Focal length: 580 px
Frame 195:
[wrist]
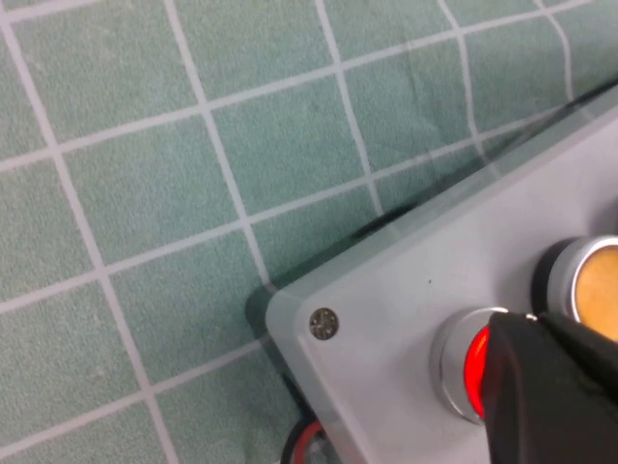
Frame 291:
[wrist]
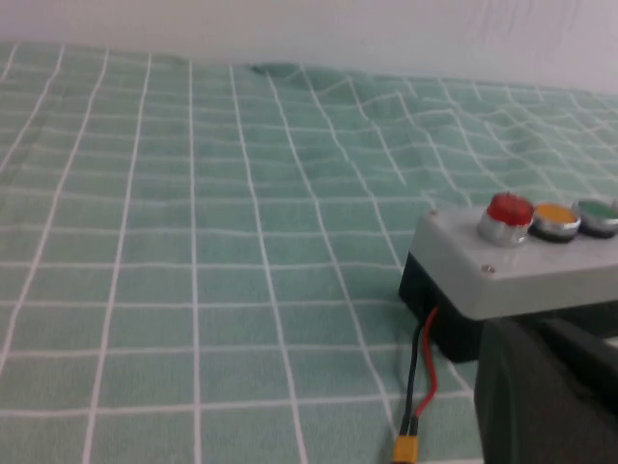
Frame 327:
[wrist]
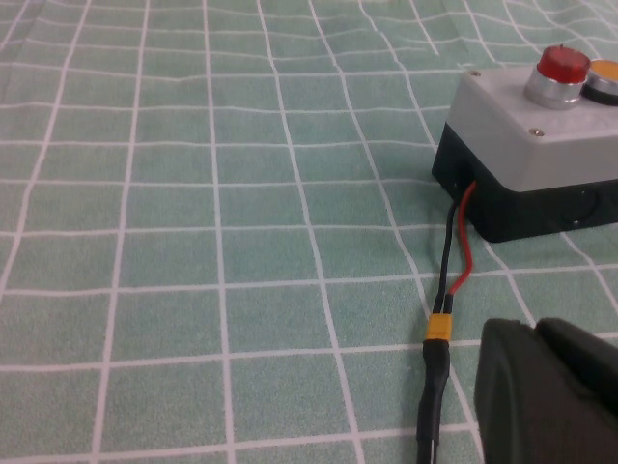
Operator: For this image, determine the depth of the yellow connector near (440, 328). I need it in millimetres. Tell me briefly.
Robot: That's 263 millimetres.
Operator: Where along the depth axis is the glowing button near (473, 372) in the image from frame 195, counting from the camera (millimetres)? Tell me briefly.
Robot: Close to 125 millimetres.
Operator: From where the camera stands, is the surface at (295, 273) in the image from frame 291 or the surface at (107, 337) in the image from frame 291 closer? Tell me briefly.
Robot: The surface at (107, 337) in the image from frame 291 is nearer.
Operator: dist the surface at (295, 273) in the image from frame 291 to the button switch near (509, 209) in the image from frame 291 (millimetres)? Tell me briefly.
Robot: About 142 millimetres apart.
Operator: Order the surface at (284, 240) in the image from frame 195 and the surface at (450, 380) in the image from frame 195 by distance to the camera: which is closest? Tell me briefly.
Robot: Closer: the surface at (450, 380) in the image from frame 195
